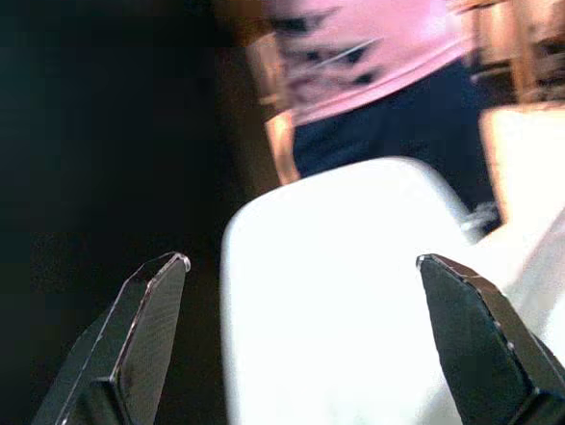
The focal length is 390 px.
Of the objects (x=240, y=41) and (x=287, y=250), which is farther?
(x=240, y=41)

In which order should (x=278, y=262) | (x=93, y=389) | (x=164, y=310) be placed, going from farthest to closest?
1. (x=278, y=262)
2. (x=164, y=310)
3. (x=93, y=389)

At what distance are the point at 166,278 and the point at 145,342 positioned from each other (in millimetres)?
18

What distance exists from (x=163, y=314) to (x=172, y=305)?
0.035 ft

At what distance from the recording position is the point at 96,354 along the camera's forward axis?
7.0 cm

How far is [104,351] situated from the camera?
70 mm

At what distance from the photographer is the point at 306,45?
61.9cm

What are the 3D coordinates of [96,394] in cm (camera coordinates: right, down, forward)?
(-3.1, 3.0, 6.4)

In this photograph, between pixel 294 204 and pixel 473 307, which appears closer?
pixel 473 307

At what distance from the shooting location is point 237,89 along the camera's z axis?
32.98 inches

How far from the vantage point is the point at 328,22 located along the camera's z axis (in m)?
0.581

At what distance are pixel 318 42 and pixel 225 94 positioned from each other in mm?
272

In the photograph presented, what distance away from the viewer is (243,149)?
33.72 inches

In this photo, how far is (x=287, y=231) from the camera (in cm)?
49.1

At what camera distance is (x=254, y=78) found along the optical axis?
0.872 m

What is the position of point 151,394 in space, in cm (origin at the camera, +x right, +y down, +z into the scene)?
(-2.7, 3.8, 8.0)

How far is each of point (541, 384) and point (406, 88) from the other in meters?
0.607

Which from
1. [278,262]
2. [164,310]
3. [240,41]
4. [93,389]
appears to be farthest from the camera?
[240,41]

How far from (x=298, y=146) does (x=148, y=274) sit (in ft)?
2.197

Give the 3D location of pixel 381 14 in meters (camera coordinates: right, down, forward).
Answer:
(0.142, -0.284, 0.568)

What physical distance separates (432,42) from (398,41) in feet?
0.190

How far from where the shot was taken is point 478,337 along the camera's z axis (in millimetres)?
80
